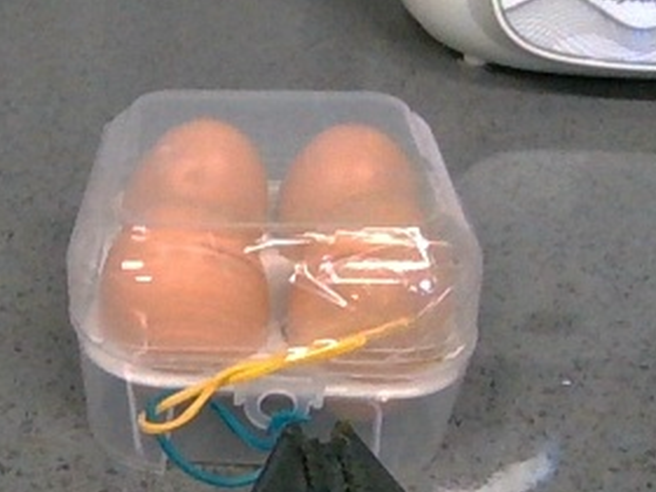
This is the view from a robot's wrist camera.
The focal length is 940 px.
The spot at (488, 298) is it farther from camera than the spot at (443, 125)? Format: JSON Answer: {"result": false}
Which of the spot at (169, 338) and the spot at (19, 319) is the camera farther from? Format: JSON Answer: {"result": "spot at (19, 319)"}
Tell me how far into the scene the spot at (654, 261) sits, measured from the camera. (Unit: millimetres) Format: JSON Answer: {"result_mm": 358}
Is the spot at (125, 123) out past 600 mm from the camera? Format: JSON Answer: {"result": false}
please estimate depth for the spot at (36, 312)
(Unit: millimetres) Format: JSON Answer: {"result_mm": 284}
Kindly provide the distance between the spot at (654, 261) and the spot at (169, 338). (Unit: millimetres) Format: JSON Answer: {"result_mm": 213}
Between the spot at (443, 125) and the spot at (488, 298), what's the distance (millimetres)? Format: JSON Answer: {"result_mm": 138}
